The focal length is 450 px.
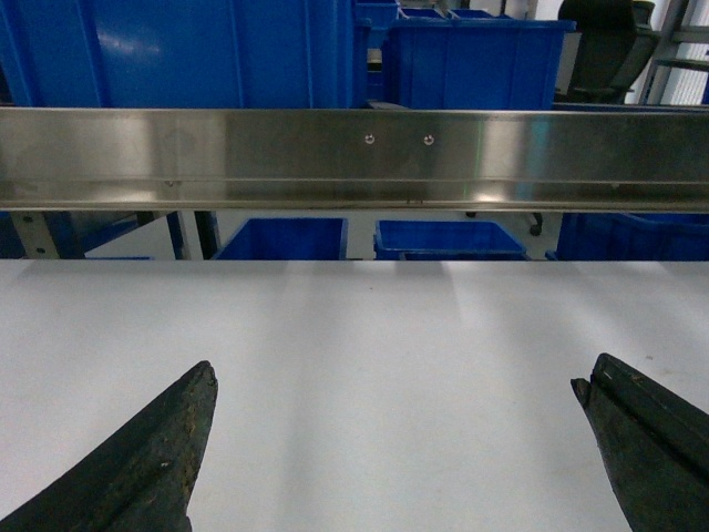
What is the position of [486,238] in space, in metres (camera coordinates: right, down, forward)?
(0.384, -0.126, 1.446)

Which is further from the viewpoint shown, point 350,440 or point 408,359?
point 408,359

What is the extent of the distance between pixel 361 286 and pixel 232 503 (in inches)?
10.43

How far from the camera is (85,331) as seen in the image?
42.3 cm

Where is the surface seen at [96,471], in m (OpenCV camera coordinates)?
(-0.041, 0.030, 0.068)

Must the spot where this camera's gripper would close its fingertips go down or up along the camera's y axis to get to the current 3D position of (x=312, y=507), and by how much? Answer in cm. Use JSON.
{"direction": "down", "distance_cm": 12.0}

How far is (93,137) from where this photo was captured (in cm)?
41.6

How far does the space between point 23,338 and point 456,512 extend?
0.409m

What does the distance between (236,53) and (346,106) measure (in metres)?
0.110

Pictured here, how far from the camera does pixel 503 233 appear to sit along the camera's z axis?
134.8cm

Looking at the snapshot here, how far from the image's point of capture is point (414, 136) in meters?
0.423

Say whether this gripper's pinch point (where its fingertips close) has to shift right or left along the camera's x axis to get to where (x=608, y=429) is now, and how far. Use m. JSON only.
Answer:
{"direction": "right", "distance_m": 0.042}

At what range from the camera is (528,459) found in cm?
31.0

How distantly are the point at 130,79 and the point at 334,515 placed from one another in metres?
0.409

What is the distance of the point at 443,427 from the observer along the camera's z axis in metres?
0.334

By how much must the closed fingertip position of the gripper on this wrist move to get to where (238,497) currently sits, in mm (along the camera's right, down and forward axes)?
(-90, 116, 182)

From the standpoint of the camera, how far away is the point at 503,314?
0.459 metres

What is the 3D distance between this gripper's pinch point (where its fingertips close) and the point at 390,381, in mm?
281

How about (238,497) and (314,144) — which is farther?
(314,144)

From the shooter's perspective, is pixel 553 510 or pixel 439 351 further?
pixel 439 351

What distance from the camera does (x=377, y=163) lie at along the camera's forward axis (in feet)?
1.426

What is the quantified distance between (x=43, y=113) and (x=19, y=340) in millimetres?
211

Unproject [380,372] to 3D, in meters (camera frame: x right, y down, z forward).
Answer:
(0.011, 0.081, 0.382)

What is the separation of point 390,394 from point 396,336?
0.074 meters

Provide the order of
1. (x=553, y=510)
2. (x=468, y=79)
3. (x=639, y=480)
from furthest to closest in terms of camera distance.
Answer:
(x=468, y=79) > (x=553, y=510) > (x=639, y=480)

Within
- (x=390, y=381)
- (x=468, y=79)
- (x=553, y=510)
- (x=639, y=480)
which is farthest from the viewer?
(x=468, y=79)

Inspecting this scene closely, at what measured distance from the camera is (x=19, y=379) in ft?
1.209
